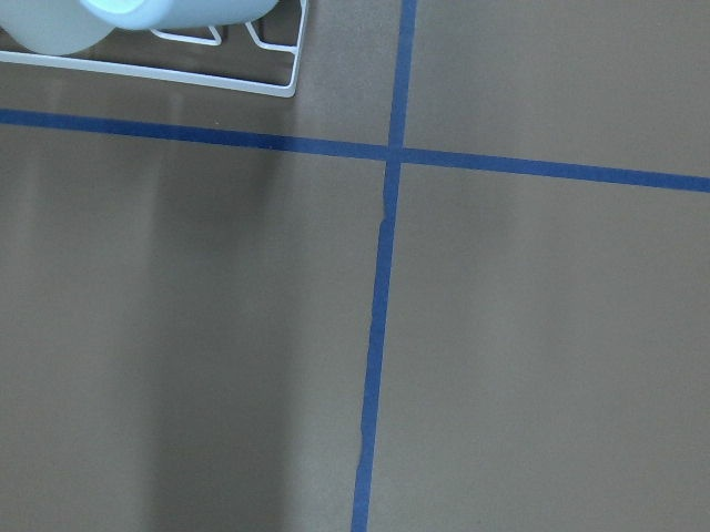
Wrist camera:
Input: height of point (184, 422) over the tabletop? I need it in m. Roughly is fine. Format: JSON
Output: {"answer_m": 0.00}
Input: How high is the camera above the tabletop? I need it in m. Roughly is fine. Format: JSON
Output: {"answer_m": 0.33}
